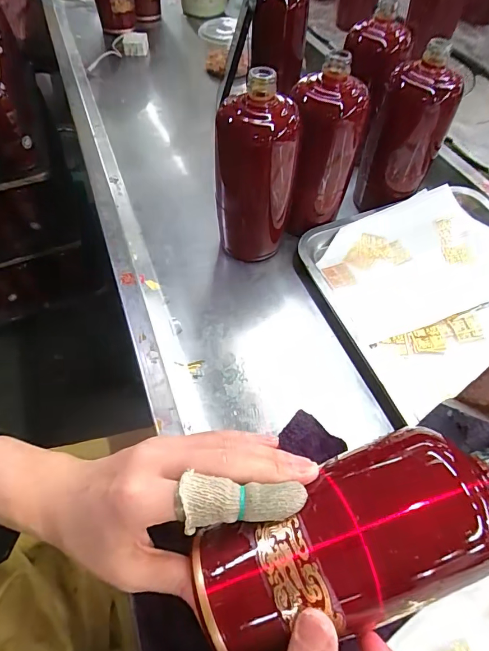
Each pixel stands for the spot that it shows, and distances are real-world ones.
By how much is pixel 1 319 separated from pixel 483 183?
122.4 cm

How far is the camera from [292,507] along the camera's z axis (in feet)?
0.69

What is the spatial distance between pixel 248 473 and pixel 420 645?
0.17m

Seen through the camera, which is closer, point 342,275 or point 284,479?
point 284,479

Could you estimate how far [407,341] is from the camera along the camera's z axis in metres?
0.41

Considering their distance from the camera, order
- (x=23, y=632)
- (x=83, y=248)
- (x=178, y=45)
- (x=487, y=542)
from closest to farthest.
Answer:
(x=487, y=542)
(x=23, y=632)
(x=178, y=45)
(x=83, y=248)

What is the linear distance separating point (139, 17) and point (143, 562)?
1.07 metres

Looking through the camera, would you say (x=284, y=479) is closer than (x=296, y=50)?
Yes

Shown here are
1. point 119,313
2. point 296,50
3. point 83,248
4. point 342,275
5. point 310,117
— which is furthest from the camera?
point 119,313

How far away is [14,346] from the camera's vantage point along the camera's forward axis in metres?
1.21

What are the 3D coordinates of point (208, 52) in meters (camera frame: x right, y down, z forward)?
(-0.072, -0.543, 0.784)

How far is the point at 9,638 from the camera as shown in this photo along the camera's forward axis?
291 mm

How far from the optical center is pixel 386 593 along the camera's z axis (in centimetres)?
20.6

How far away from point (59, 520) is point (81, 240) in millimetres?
940

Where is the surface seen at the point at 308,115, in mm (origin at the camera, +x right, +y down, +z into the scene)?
(65, -211, 397)

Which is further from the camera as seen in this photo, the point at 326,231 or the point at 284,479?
the point at 326,231

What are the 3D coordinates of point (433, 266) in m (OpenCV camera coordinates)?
(0.225, -0.070, 0.470)

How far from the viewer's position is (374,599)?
206mm

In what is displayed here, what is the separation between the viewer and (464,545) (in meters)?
0.21

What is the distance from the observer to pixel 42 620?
0.984 ft

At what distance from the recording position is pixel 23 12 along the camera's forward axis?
111.9cm

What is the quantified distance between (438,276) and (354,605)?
36.8 cm

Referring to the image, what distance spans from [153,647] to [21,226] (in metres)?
1.02
